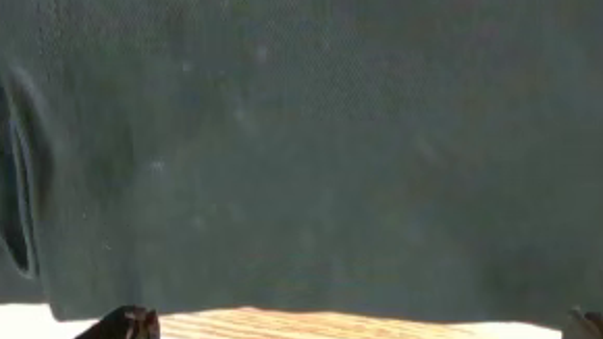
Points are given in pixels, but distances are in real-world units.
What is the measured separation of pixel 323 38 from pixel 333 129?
0.100 feet

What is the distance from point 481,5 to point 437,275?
9.6cm

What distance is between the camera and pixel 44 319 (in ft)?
0.839

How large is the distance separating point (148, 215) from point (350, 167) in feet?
0.230

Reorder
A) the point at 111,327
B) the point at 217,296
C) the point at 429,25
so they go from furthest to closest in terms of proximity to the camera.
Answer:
1. the point at 217,296
2. the point at 429,25
3. the point at 111,327

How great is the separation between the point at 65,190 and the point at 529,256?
15.9 cm

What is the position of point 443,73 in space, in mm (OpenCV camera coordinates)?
(46, -31, 211)

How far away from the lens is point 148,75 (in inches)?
8.54

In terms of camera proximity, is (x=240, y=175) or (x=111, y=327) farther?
(x=240, y=175)

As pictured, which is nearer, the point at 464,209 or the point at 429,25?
the point at 429,25

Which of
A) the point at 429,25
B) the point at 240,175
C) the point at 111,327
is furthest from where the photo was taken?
the point at 240,175

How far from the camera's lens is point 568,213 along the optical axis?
227 millimetres

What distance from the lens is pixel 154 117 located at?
222 mm

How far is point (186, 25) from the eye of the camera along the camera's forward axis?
0.687 ft

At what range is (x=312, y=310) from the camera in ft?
0.812

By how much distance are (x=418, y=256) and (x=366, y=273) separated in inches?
0.75

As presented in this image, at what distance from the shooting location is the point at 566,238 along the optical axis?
0.757ft

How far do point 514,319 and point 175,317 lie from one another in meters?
0.121

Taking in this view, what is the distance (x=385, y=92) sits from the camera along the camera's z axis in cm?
21.4

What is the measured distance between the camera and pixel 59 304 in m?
0.248

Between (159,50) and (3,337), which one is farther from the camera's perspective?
(3,337)

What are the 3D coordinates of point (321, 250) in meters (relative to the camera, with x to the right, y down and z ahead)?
(0.008, 0.027, 0.238)

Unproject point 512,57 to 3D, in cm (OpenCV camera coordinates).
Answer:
(6.8, -3.6, 20.8)
